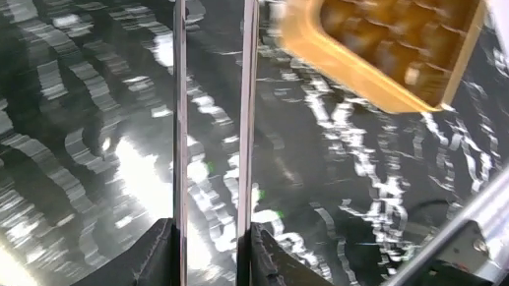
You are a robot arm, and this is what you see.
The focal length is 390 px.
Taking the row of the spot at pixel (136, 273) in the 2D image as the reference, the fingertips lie above it.
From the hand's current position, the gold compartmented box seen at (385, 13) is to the right.
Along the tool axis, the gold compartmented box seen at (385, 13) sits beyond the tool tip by 28.9 centimetres.
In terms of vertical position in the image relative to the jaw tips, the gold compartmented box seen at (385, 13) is further up.
